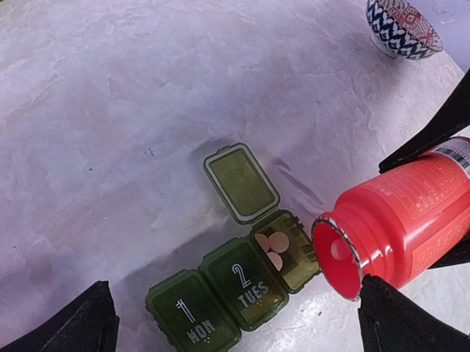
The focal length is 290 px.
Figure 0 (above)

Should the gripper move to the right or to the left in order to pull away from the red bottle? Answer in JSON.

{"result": "left"}

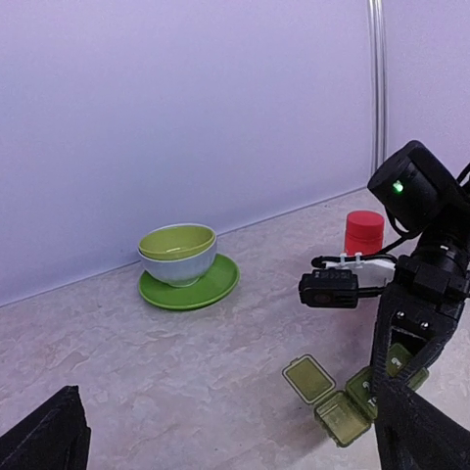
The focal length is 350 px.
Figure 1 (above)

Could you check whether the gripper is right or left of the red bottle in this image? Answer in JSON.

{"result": "left"}

